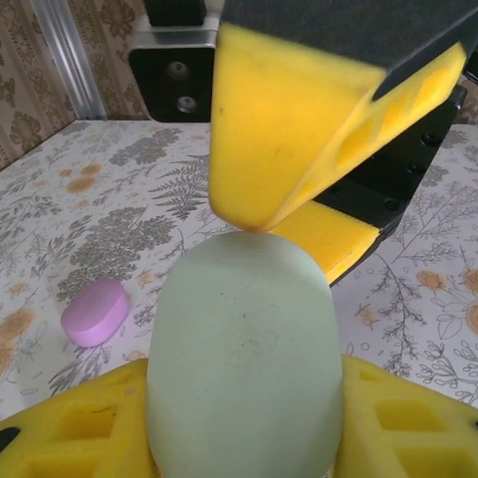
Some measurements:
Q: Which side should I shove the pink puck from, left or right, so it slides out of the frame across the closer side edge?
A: right
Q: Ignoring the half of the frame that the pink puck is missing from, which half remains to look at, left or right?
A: left
